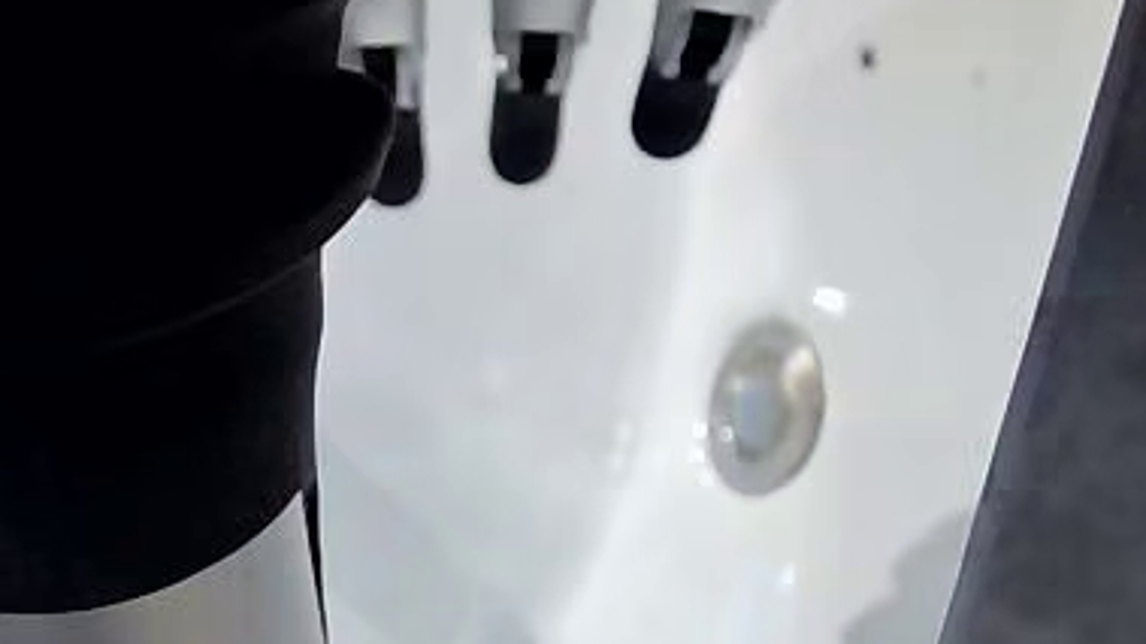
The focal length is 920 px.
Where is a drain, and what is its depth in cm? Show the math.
Pixel: (757, 403)
Edge pixels: (758, 494), (774, 320)
Size in the image = sqrt((774 - 758)**2 + (494 - 320)**2) = 175 px
Real size ~ 5.3 cm
Distance from the camera = focal length * real size / size in the image = 920 * 5.3 / 175 = 27.9 cm
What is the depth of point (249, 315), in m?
0.06
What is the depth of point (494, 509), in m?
0.35
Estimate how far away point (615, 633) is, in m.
0.31
